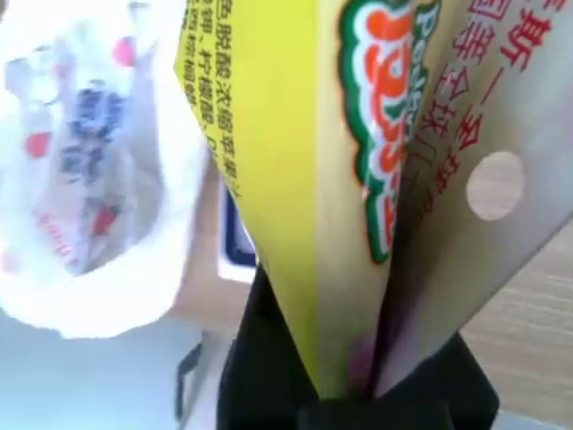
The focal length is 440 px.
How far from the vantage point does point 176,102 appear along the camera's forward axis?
370 millimetres

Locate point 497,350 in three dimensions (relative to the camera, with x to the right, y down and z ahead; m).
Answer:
(0.148, 0.095, 0.306)

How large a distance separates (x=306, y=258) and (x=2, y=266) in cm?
41.9

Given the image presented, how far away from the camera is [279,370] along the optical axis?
0.074 metres

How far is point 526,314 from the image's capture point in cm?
29.9

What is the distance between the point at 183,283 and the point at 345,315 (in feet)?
1.132

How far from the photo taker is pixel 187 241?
0.384 meters

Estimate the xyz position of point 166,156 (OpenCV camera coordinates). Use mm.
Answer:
(-103, -50, 373)

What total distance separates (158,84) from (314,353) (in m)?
0.346

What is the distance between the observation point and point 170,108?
370mm

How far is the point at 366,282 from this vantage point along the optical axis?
64mm

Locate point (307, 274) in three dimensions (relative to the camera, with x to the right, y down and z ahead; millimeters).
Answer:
(3, 9, 64)

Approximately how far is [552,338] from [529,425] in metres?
0.064

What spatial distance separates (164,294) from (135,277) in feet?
0.097

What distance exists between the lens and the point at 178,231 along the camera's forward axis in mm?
380

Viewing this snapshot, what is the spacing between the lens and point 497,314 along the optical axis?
1.004 ft

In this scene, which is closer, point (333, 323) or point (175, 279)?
point (333, 323)

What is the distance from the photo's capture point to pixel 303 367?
74 millimetres

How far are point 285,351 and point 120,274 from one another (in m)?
0.336
